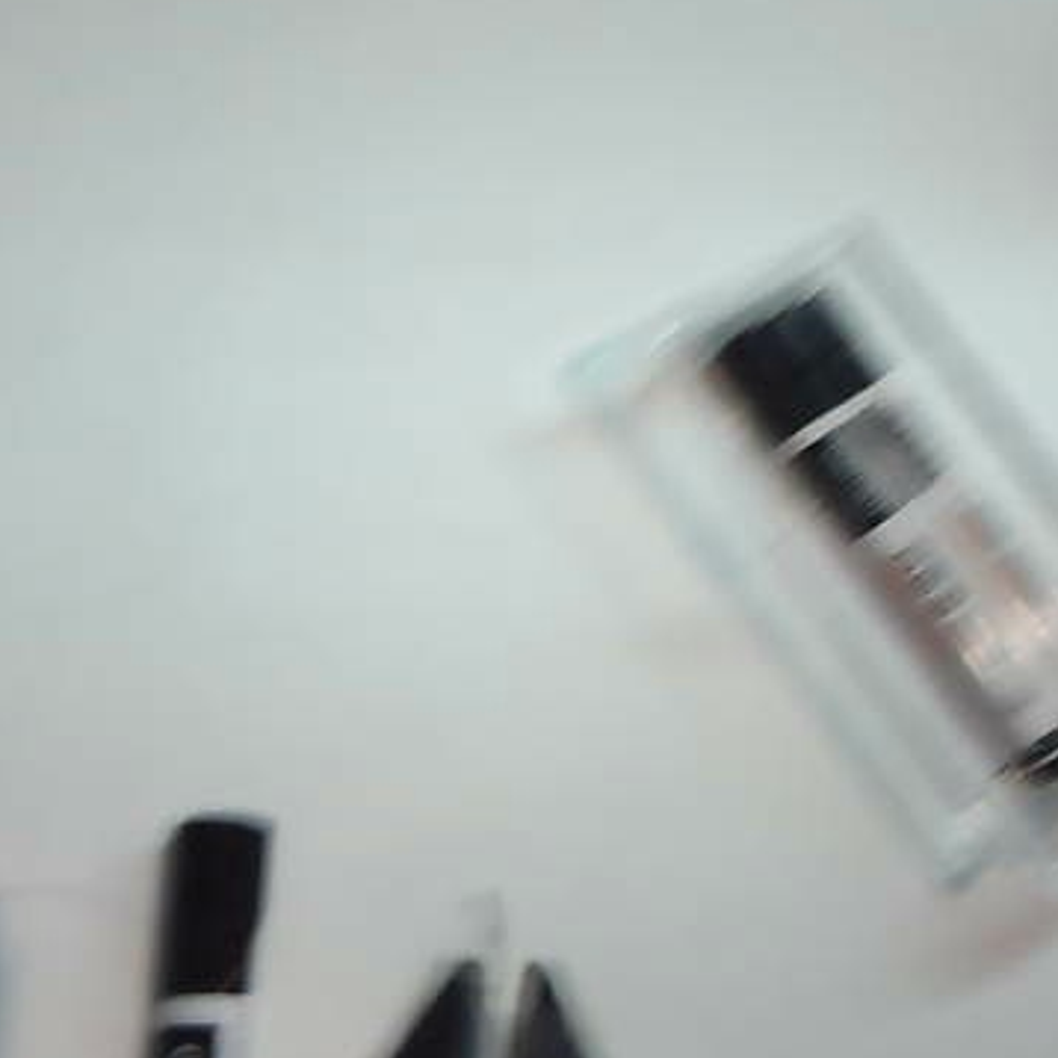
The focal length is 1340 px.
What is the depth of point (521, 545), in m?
0.32
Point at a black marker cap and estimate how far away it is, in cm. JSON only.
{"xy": [220, 852], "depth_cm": 25.2}
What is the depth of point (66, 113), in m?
0.32
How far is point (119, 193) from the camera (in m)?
0.31
